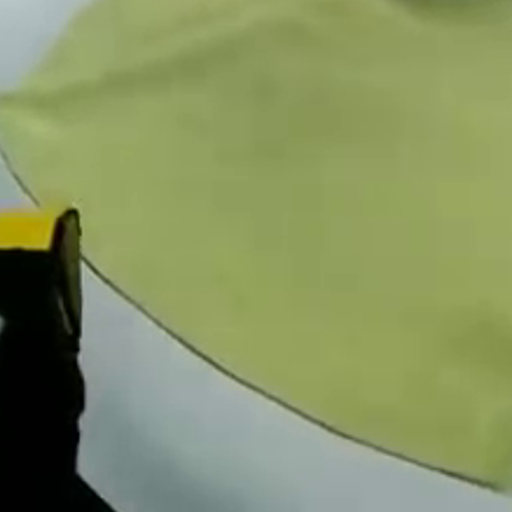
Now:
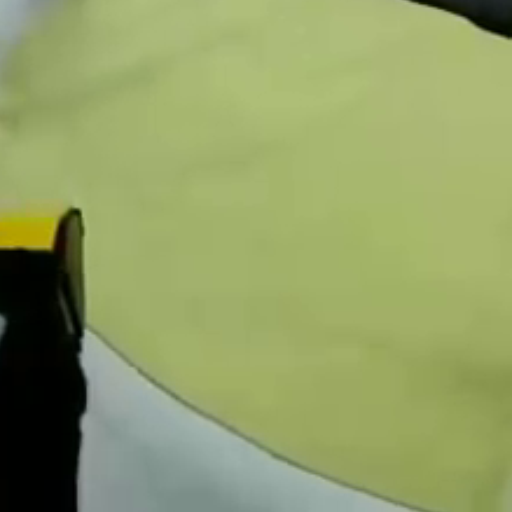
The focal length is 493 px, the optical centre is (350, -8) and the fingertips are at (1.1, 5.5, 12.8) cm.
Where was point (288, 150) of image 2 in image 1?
[329, 135]
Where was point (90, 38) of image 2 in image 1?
[132, 31]
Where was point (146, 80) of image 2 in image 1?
[191, 71]
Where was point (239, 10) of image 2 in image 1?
[281, 6]
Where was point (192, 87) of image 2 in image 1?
[238, 78]
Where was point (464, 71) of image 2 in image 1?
[494, 68]
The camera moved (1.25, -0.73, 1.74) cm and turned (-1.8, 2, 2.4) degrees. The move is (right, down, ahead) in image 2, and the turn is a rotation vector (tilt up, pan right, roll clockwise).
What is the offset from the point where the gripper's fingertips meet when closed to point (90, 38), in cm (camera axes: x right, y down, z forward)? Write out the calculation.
Same point in image 1: (132, 31)
Lens distortion: too large to triangulate
Depth by eye ≈ 27.2 cm
Right of the camera ≈ -16.0 cm
Down from the camera ≈ 2.8 cm
Offset = (right, down, depth) - fingertips = (-16.0, 2.8, 27.2) - (1.1, 5.5, 12.8) = (-17.1, -2.7, 14.4) cm
Between the fingers? no
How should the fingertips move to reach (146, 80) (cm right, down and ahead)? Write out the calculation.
Same point in image 1: (191, 71)
Lens distortion: too large to triangulate
Depth by eye ≈ 24.0 cm
Right of the camera ≈ -10.7 cm
Down from the camera ≈ 4.6 cm
Offset = (right, down, depth) - fingertips = (-10.7, 4.6, 24.0) - (1.1, 5.5, 12.8) = (-11.8, -0.9, 11.2) cm
Between the fingers? no
